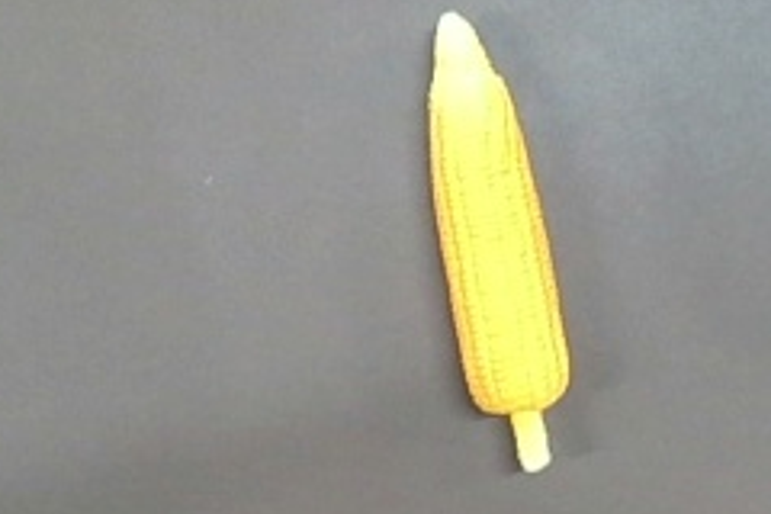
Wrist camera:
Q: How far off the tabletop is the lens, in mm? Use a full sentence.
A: The camera is 600 millimetres above the tabletop.
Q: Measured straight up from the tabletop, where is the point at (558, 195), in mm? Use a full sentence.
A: The point at (558, 195) is 0 millimetres above the tabletop.
